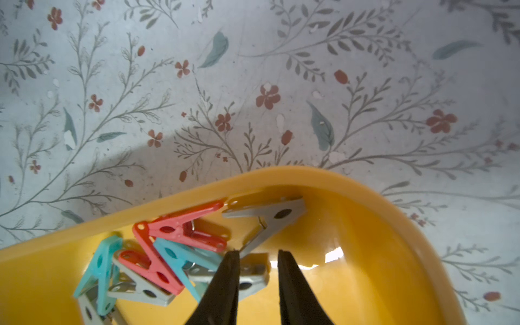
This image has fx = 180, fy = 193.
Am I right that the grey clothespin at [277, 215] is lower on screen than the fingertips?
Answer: no
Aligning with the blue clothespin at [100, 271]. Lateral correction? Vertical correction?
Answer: left by 0.123 m, then down by 0.048 m
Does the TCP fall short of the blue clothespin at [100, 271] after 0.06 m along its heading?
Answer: no
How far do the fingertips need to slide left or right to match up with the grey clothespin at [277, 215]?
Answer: right by 0.012 m
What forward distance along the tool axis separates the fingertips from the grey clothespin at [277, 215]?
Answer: 0.029 m
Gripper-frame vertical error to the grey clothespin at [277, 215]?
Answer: up by 0.003 m
